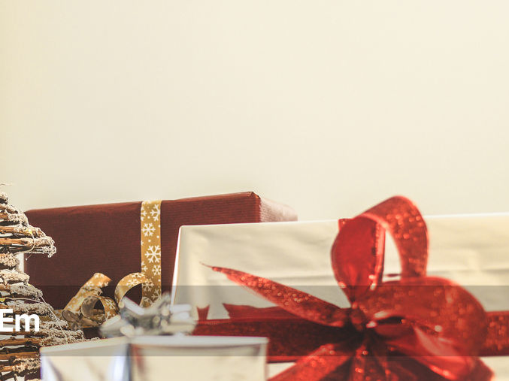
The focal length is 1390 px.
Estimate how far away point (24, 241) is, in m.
0.890
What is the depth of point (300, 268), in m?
0.840
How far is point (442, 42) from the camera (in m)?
1.646
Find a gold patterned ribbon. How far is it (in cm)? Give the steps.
Location: (143, 277)
Edge pixels: (80, 326), (161, 201)
Size in pixels = sqrt((161 - 80)^2 + (326 - 201)^2) = 149 px
True size: about 11.3 cm
Distance from the camera = focal length * true size / size in pixels = 1390 * 11.3 / 149 = 105.4 cm
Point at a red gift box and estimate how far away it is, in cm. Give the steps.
Location: (126, 236)
Edge pixels: (25, 263), (292, 209)
Size in pixels = sqrt((292 - 25)^2 + (263 - 209)^2) = 272 px
True size: about 22.2 cm
Distance from the camera = focal length * true size / size in pixels = 1390 * 22.2 / 272 = 113.4 cm
